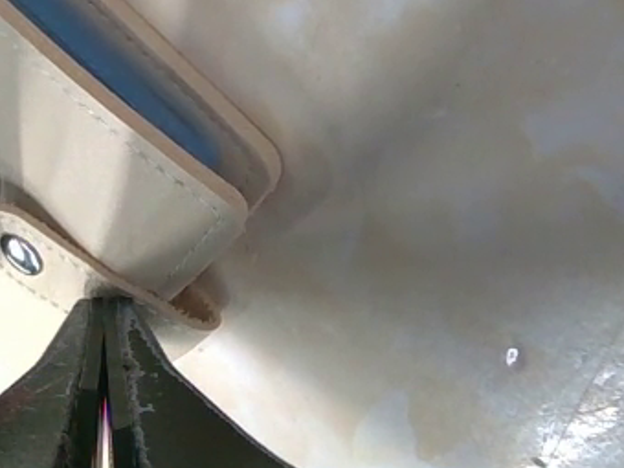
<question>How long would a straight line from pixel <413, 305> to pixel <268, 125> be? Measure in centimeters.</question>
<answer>3.3 cm</answer>
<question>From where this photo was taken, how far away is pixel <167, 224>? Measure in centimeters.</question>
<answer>12.1 cm</answer>
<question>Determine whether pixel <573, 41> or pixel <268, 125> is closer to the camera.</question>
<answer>Pixel <573, 41></answer>
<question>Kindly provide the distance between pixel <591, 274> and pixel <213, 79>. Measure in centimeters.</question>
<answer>5.5 cm</answer>
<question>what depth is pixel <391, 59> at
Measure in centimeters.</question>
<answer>9.8 cm</answer>
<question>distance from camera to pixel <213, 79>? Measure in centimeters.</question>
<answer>11.5 cm</answer>
